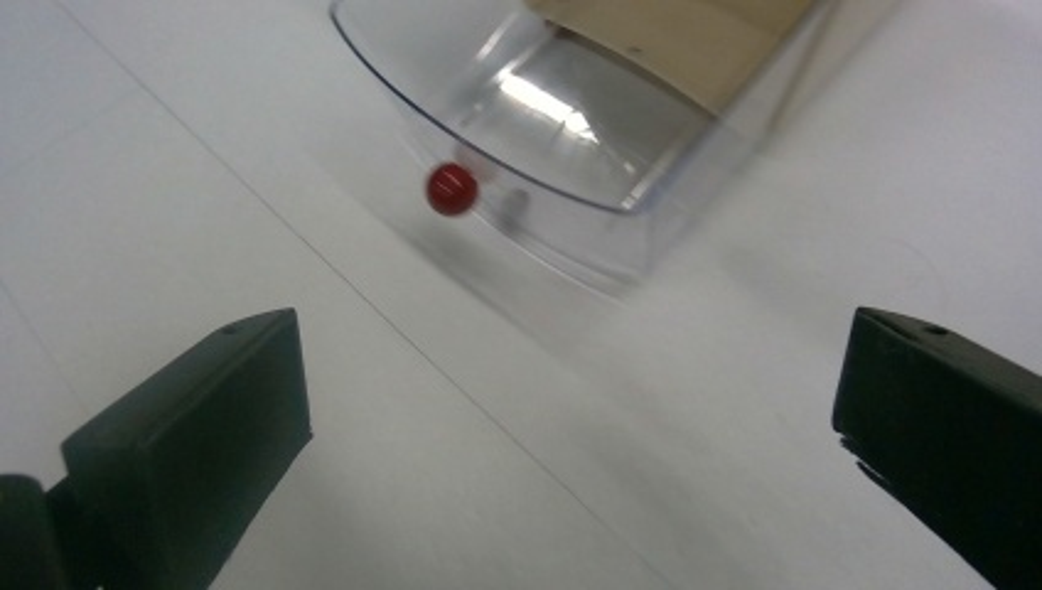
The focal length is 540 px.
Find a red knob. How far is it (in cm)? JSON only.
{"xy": [450, 188], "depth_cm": 16.3}
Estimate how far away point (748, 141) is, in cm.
20.6
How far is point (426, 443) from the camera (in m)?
0.17
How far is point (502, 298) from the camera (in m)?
0.19
